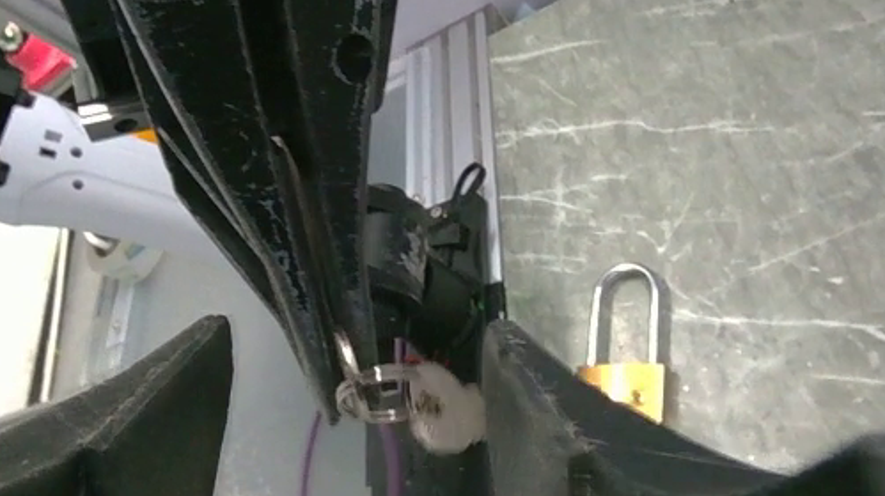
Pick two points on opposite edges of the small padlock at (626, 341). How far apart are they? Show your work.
True size ~ 4.6 cm
Edges: (589, 340), (660, 343)
Size in the image = sqrt((660 - 589)**2 + (343 - 340)**2) = 71 px
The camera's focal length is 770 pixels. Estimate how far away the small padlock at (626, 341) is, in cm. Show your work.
Distance = focal length * true size / size in the image = 770 * 4.6 / 71 = 49.9 cm
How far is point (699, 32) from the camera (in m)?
0.55
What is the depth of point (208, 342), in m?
0.13
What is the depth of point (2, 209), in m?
0.41
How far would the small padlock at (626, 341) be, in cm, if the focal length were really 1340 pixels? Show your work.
Distance = focal length * true size / size in the image = 1340 * 4.6 / 71 = 86.8 cm
